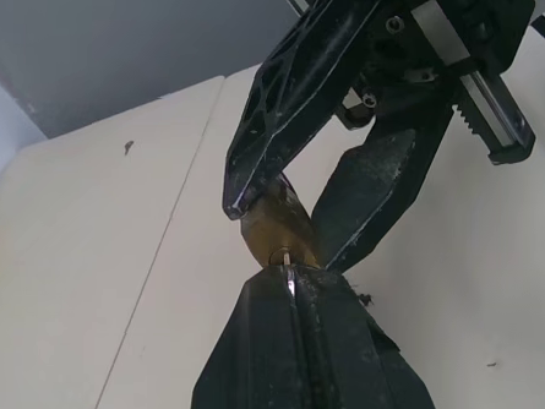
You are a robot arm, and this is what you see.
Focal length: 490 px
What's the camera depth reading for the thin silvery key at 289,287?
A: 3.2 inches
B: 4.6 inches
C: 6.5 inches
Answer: A: 3.2 inches
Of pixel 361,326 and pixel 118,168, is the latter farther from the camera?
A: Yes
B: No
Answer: A: Yes
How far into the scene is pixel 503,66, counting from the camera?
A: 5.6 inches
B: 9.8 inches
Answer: A: 5.6 inches
